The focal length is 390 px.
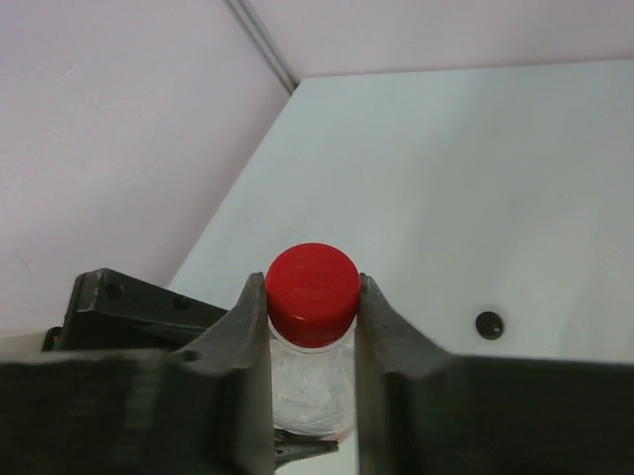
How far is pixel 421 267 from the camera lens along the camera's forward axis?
0.509 m

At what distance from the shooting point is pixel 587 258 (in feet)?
1.375

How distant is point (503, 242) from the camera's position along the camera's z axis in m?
0.473

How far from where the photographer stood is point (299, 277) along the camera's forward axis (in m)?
0.120

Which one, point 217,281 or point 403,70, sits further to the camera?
point 403,70

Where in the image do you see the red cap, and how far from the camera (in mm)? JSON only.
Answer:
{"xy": [312, 277], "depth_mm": 120}

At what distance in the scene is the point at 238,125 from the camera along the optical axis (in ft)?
2.793

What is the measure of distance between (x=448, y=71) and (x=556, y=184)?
0.309 m

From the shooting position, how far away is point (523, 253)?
0.455 meters

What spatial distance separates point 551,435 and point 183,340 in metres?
0.190

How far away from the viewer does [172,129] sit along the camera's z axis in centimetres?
74.0

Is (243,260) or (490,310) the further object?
(243,260)

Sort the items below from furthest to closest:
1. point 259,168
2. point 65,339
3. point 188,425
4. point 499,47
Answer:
1. point 259,168
2. point 499,47
3. point 65,339
4. point 188,425

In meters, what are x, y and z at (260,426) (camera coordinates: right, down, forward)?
(-0.012, 0.036, 0.075)

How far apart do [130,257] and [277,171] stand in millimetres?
325

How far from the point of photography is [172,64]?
71.2 centimetres

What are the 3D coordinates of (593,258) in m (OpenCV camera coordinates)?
(0.296, 0.020, 0.416)

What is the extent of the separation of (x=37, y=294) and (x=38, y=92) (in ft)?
1.036

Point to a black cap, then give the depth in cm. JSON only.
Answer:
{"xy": [489, 323], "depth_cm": 42.4}
